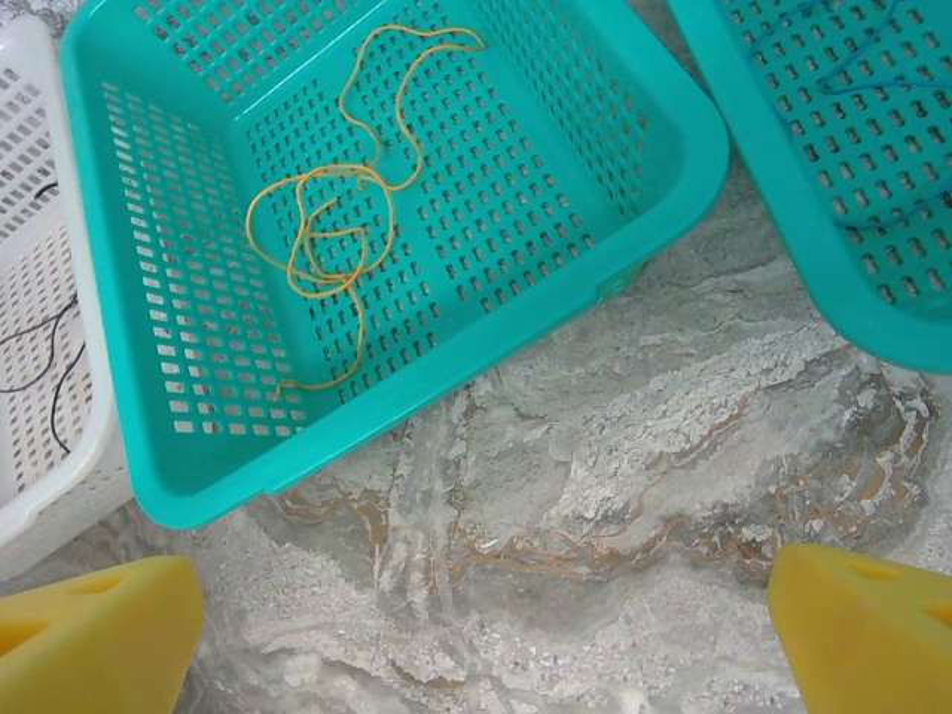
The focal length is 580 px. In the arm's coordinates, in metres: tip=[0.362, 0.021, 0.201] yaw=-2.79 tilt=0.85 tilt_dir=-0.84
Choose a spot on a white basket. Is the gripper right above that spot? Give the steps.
White basket: at (54, 494)
Where the gripper would land: (645, 562)
Gap right in the image: about -0.240 m
Gap up in the image: about 0.032 m
Image right, in the arm's axes = (cos(yaw), sin(yaw)) = (cos(-2.79), sin(-2.79)) = (-0.939, -0.344)
Image up, in the arm's axes = (-sin(yaw), cos(yaw)) = (0.344, -0.939)
Move = gap right * image right + gap up * image up = -0.240 * (-0.939, -0.344) + 0.032 * (0.344, -0.939) = (0.236, 0.053) m
New position = tip + move = (0.362, 0.021) + (0.236, 0.053) = (0.598, 0.074) m
Distance to move = sqrt(0.236^2 + 0.053^2) = 0.242 m
Lined up (within 0.02 m)? 0.242 >= 0.02, so no
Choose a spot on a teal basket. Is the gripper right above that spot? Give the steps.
Teal basket: at (576, 152)
Where the gripper would land: (645, 562)
Gap right in the image: about -0.011 m
Gap up in the image: about 0.202 m
Image right, in the arm's axes = (cos(yaw), sin(yaw)) = (cos(-2.79), sin(-2.79)) = (-0.939, -0.344)
Image up, in the arm's axes = (-sin(yaw), cos(yaw)) = (0.344, -0.939)
Move = gap right * image right + gap up * image up = -0.011 * (-0.939, -0.344) + 0.202 * (0.344, -0.939) = (0.080, -0.186) m
New position = tip + move = (0.362, 0.021) + (0.080, -0.186) = (0.442, -0.165) m
Distance to move = sqrt(0.080^2 + (-0.186)^2) = 0.202 m
Lined up (within 0.02 m)? 0.202 >= 0.02, so no
